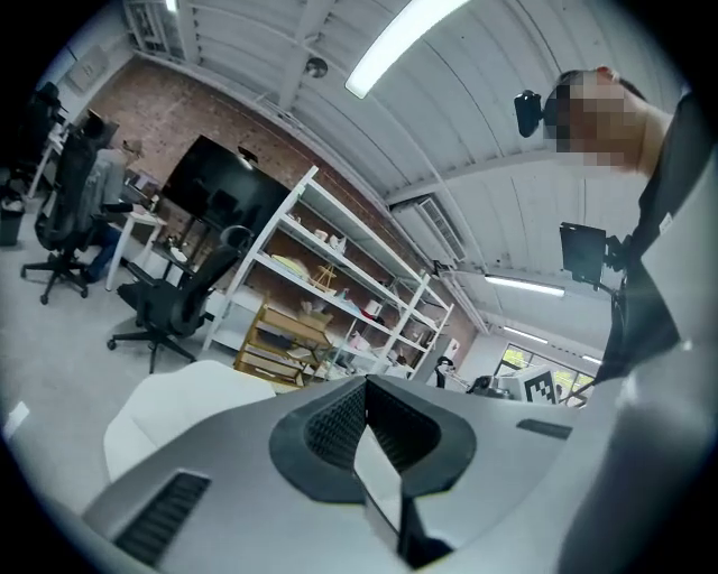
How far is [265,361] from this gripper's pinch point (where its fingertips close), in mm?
1727

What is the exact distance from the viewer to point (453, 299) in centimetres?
383.8

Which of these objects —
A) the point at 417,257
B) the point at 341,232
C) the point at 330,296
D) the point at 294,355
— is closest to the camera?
the point at 294,355

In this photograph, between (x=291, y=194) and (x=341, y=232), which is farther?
(x=341, y=232)

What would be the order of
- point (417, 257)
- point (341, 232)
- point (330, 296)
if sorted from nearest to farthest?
1. point (330, 296)
2. point (341, 232)
3. point (417, 257)

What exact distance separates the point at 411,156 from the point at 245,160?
69.41 inches

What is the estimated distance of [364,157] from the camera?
2003 mm

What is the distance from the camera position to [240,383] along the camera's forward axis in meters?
0.58

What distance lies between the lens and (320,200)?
1.60m

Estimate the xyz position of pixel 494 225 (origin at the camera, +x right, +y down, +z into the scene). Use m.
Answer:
(1.741, -0.826, 1.823)

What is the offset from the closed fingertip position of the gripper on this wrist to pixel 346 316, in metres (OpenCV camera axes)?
(-0.233, 0.360, 2.344)

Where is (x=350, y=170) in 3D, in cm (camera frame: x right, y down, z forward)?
(-14.5, -157.0, 199.3)

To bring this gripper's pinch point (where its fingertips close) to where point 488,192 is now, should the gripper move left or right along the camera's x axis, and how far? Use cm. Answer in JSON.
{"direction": "right", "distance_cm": 138.8}

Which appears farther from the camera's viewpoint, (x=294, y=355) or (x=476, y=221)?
(x=476, y=221)

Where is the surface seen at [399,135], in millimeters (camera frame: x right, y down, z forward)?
(415, -1664, 1441)

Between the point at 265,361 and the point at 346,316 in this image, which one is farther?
the point at 346,316

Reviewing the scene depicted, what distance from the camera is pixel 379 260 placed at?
98.45 inches

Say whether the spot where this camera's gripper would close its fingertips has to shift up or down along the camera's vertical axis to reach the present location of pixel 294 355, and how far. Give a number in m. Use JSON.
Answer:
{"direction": "down", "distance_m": 0.505}

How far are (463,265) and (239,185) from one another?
11.841 feet

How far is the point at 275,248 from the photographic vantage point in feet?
6.08

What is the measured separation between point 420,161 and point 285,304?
239.1 centimetres

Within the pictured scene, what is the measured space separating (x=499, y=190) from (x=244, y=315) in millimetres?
3200

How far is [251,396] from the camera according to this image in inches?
23.35

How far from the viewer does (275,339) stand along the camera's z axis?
136.8 cm

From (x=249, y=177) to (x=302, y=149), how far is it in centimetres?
96.1

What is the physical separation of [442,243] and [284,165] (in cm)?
246.7

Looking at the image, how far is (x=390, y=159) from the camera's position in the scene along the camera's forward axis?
184.4 cm
